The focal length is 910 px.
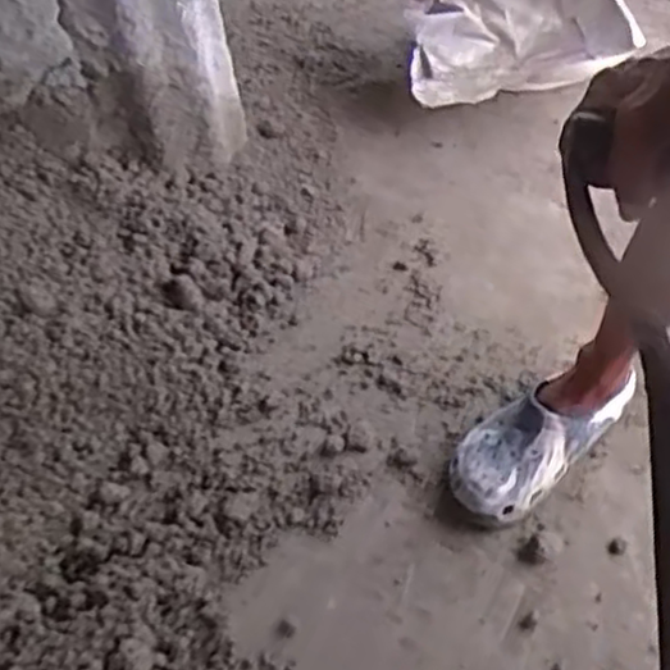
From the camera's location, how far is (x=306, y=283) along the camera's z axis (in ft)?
4.229

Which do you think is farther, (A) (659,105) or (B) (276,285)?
(B) (276,285)

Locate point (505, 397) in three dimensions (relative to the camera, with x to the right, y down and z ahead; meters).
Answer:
(0.214, 0.077, 1.119)

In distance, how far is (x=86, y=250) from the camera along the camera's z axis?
122.2cm

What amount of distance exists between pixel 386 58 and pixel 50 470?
1043 mm

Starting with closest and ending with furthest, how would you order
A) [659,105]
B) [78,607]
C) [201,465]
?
[659,105]
[78,607]
[201,465]

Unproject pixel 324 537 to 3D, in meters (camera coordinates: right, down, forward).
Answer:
(-0.006, 0.214, 1.005)

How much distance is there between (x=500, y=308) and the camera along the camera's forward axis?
4.002 ft

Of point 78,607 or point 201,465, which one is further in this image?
point 201,465

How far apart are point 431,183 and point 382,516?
610mm

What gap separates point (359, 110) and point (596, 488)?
2.757 ft

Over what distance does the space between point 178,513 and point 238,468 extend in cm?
8.3

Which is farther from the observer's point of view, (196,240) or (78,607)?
(196,240)

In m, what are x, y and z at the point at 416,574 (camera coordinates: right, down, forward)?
(0.089, 0.248, 0.964)

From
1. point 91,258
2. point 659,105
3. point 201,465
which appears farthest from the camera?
point 91,258

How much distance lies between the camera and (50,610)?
951 millimetres

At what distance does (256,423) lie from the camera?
3.684ft

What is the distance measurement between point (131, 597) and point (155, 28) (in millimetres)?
745

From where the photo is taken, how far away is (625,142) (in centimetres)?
50.0

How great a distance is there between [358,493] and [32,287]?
0.446 metres

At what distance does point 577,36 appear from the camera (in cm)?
142.9

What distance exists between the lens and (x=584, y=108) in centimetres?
51.9

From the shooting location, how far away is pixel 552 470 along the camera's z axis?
986mm
